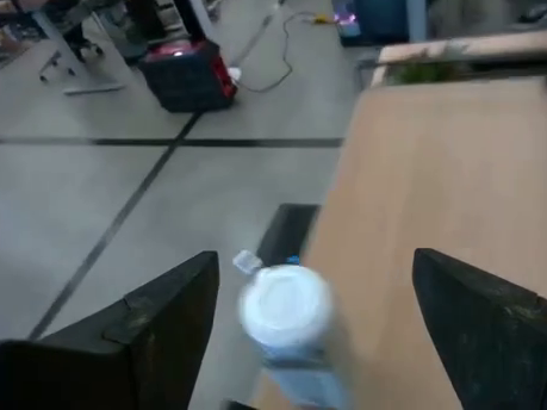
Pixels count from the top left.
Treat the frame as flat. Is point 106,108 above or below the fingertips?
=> Point 106,108 appears above the fingertips in the frame.
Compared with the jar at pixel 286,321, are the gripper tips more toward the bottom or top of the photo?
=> The gripper tips are nearer the top of the photo than the jar at pixel 286,321.
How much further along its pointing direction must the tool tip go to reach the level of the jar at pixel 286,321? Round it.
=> The approach-axis offset between the TCP and the jar at pixel 286,321 is 5 cm.
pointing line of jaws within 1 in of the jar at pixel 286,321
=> nope
